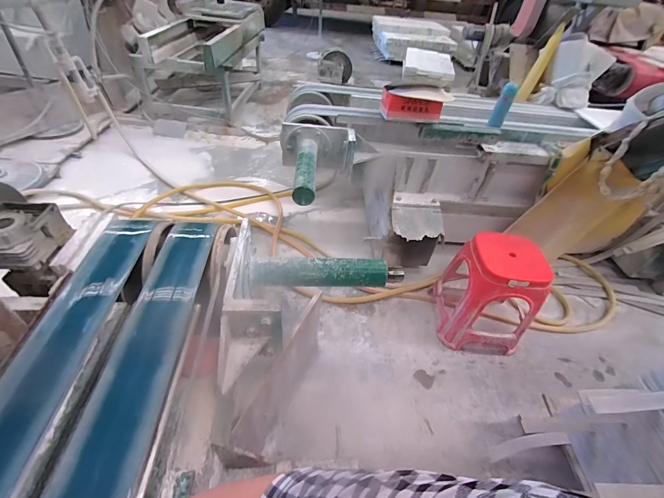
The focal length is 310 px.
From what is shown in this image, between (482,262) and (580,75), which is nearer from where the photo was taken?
(482,262)

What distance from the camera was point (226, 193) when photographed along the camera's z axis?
7.317ft

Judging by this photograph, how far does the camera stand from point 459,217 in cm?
190.3

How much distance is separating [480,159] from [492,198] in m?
0.285

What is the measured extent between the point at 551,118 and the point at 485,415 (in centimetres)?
168.1

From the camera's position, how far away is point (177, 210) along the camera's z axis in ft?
7.077

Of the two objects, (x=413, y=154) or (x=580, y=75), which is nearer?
(x=413, y=154)

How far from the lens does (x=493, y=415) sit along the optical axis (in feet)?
4.290

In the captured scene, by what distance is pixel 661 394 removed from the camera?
788 mm

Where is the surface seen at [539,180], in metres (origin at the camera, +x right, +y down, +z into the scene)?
(1.050, -0.344, 1.585)

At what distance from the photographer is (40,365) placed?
1.829ft

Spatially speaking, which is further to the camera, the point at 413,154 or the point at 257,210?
the point at 257,210

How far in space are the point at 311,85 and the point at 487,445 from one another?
189.1 cm

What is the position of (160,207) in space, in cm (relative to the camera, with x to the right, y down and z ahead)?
(-115.5, -27.9, 210.9)

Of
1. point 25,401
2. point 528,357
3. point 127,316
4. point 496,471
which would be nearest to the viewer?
point 25,401

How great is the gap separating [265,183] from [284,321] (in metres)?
1.080

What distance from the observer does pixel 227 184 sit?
87.77 inches

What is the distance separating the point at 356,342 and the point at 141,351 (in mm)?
1024

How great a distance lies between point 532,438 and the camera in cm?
113.2

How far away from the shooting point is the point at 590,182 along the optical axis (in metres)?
1.465

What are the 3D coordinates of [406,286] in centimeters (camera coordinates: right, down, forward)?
(42.1, 21.5, 178.2)

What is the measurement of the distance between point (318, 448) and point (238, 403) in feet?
1.453

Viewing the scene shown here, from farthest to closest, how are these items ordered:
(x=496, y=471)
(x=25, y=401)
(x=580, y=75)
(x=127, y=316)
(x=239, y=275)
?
(x=580, y=75) > (x=496, y=471) > (x=239, y=275) > (x=127, y=316) > (x=25, y=401)
